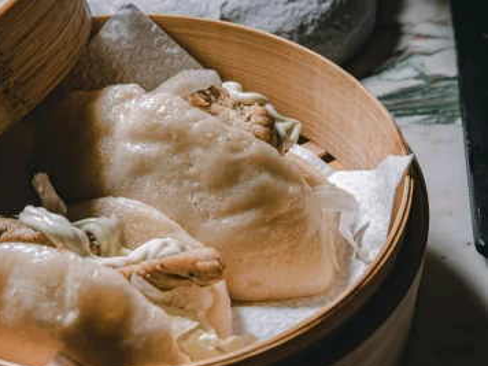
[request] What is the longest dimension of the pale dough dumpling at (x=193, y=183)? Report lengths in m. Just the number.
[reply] 0.099
